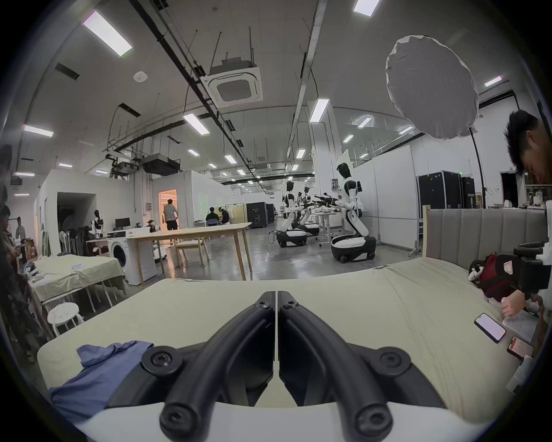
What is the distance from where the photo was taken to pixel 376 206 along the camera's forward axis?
296.4cm

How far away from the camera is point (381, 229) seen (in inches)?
113.52

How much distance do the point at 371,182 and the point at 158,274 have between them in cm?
447.7

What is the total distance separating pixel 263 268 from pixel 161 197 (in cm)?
679.2

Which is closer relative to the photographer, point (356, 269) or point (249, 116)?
point (356, 269)

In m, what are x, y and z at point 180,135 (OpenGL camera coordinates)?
(-4.678, 4.180, -6.393)

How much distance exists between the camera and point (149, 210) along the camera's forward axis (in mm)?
6037

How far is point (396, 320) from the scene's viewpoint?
40.7 cm

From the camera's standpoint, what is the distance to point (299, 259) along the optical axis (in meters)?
2.833

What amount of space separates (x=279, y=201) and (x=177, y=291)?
7720mm

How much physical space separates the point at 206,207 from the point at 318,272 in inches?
263.47

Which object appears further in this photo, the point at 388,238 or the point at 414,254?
the point at 388,238

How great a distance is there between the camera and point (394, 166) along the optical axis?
2.300m

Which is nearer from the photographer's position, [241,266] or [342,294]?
[342,294]

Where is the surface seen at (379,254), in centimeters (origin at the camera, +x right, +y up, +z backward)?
(173.9, -56.2, -238.5)

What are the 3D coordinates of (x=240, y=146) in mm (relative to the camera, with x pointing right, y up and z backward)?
(-2030, 4289, -8599)

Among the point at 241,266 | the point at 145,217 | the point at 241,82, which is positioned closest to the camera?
the point at 241,266

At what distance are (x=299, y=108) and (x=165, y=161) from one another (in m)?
5.322

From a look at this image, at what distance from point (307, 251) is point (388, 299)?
2.753 meters

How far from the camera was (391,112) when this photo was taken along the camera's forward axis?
524.1cm

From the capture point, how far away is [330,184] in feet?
18.611

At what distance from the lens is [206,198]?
743.4 cm

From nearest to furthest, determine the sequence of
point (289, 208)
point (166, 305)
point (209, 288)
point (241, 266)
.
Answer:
point (166, 305)
point (209, 288)
point (241, 266)
point (289, 208)
